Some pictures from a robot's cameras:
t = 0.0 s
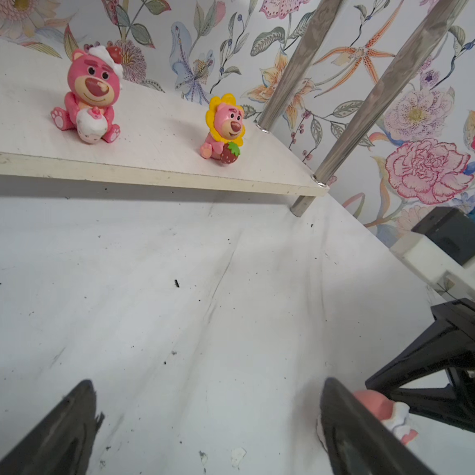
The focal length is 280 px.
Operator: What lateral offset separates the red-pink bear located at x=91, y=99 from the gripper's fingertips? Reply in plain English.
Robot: 8.5 cm to the left, roughly.
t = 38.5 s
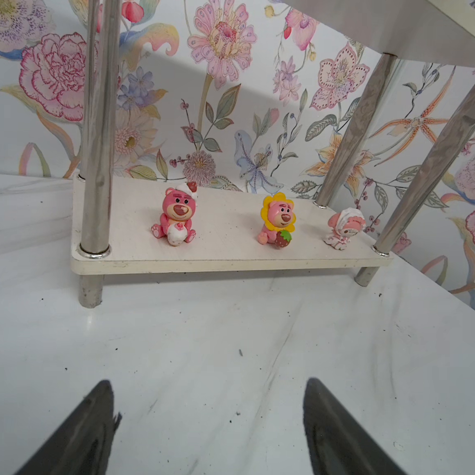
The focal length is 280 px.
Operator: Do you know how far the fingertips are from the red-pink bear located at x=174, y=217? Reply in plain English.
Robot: 22.4 cm from the fingertips.
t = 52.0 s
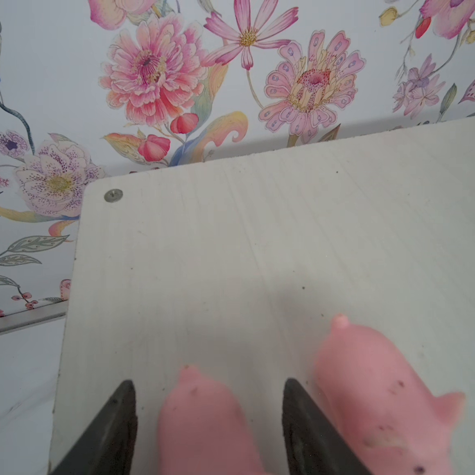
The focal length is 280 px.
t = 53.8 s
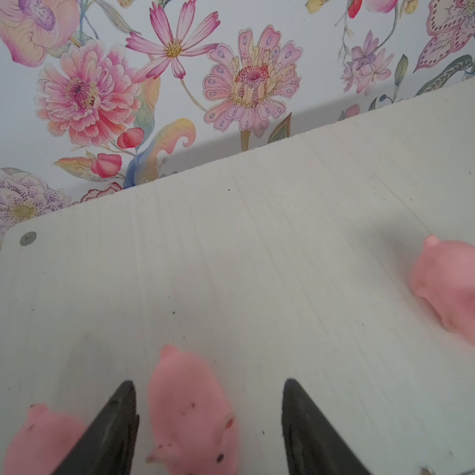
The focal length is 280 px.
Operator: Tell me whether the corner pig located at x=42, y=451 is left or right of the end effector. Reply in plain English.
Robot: Left, as far as I can tell.
